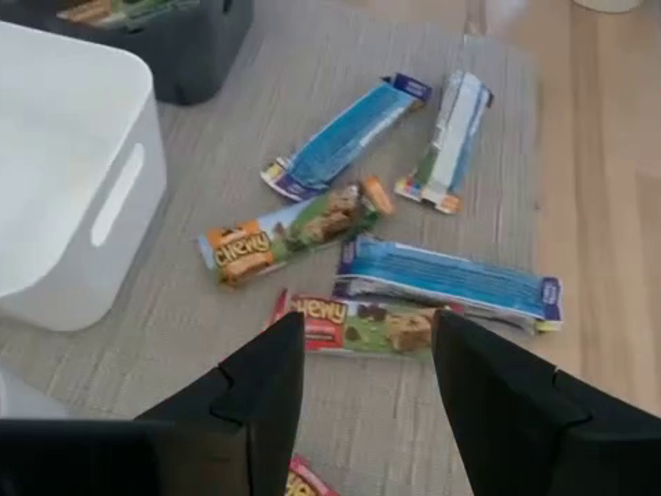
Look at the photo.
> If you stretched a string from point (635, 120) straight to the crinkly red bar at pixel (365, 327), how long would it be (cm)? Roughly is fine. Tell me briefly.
~30 centimeters
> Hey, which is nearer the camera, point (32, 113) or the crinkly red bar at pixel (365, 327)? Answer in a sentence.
The crinkly red bar at pixel (365, 327) is the nearer one.
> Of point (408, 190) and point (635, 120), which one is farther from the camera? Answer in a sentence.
Point (635, 120) is farther.
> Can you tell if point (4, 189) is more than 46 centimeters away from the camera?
no
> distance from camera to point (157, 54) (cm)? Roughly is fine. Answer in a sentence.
The depth is 28 centimeters.
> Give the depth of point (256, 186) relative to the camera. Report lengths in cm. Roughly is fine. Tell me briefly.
Around 29 centimeters.
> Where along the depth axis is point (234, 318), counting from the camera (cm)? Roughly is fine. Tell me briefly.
25 centimeters, roughly.
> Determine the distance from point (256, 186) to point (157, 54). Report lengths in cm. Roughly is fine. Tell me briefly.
approx 10 centimeters
